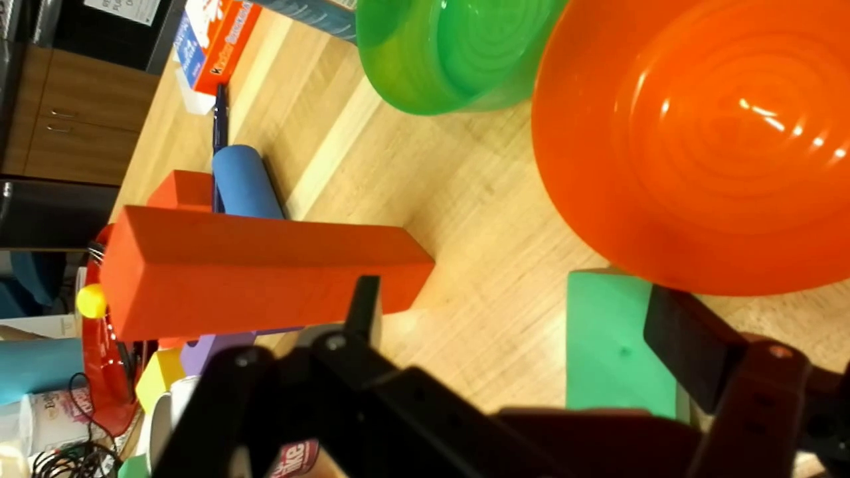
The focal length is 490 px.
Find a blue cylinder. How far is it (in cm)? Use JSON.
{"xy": [249, 200], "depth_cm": 35.4}
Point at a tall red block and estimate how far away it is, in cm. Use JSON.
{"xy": [208, 273], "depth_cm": 17.4}
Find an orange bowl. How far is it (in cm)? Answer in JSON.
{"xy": [692, 107], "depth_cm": 18.1}
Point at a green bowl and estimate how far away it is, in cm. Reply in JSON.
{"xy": [449, 50], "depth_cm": 26.8}
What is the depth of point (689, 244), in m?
0.172
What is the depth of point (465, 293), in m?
0.258
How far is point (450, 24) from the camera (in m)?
0.267
